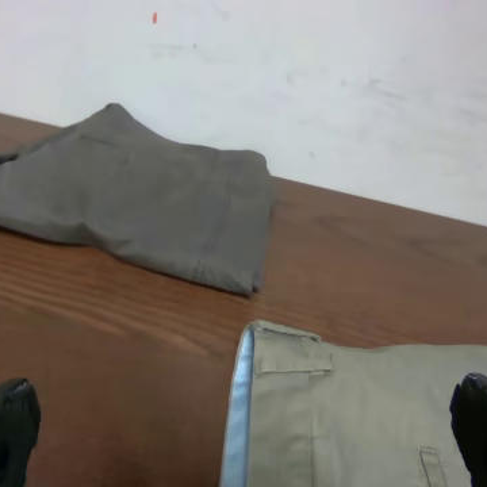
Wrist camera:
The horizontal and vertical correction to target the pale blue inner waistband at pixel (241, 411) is 3 millimetres to the left and 146 millimetres down.
